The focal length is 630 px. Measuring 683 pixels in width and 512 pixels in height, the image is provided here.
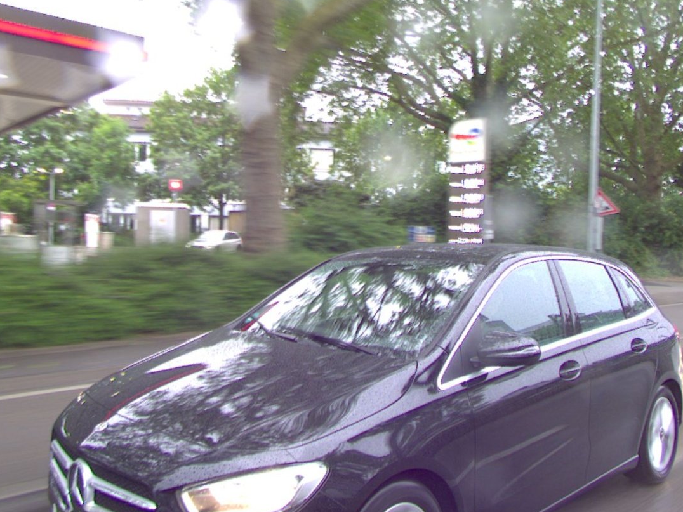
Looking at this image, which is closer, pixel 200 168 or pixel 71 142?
pixel 200 168

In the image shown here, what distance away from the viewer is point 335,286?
13.6 feet

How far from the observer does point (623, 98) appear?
3537 centimetres

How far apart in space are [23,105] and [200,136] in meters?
24.7

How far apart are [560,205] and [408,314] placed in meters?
28.3

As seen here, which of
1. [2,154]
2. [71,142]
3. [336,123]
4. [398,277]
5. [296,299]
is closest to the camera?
[296,299]

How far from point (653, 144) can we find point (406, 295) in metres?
32.8

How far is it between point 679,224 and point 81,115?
38304 mm

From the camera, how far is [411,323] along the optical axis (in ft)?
15.5

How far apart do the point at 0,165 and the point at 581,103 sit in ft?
120

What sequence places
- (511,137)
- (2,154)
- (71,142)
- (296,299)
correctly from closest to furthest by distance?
(296,299)
(511,137)
(2,154)
(71,142)

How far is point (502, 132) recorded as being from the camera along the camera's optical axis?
1182 inches

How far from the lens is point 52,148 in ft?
133

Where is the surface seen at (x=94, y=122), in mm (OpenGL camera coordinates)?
(-18235, 9446, -45075)

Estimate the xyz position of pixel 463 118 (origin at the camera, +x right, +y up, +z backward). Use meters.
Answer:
(3.00, 3.31, -15.94)

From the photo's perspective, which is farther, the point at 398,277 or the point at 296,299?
the point at 398,277

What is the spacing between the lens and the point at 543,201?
102ft

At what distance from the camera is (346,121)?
1349 inches

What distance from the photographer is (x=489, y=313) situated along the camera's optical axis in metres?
3.93

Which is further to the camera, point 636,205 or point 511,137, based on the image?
point 636,205

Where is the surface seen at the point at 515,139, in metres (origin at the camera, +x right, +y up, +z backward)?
(7.57, 4.91, -28.22)

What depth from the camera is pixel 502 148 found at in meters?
29.6

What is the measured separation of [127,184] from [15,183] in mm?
7489
